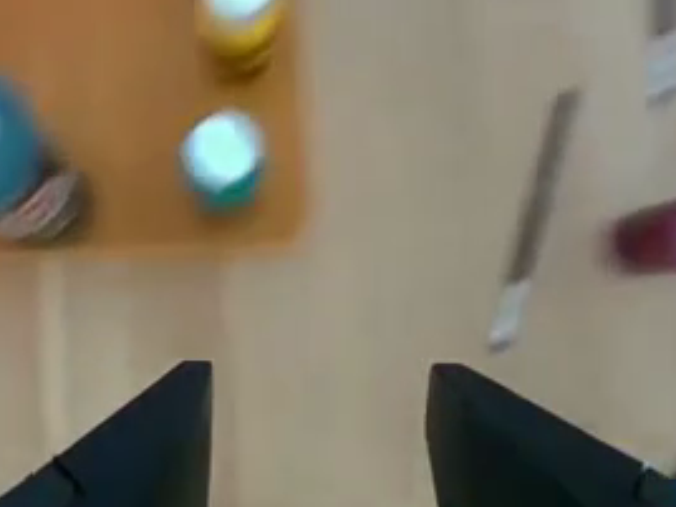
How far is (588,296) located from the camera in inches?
17.25

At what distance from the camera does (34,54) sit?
410mm

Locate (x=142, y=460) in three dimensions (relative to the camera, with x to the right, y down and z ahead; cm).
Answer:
(-1.8, 1.9, 7.4)

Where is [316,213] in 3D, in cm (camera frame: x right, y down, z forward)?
(-1.2, -2.1, 42.3)

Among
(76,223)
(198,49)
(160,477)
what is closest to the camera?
(160,477)

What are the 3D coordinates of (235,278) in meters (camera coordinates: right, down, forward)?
(-0.053, 0.013, 0.414)

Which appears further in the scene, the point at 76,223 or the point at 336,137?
the point at 336,137

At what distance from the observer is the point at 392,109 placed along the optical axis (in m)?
0.434

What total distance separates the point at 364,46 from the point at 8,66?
0.612ft

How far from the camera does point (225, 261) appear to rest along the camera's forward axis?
414 mm

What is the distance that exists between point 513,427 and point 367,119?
0.356 meters

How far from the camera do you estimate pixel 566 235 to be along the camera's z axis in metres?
0.440

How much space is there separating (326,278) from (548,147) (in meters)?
0.136

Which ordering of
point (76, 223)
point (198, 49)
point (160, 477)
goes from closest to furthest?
point (160, 477) < point (76, 223) < point (198, 49)

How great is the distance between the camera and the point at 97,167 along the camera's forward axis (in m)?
0.409

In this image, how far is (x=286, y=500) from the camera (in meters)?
0.406

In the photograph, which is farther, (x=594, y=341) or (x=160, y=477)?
(x=594, y=341)

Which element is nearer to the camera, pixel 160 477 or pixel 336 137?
pixel 160 477

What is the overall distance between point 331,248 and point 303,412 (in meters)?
0.084

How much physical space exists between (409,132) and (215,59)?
109 mm

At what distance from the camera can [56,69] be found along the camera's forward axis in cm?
41.1

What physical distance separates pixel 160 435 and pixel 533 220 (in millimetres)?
379

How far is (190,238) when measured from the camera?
412 mm
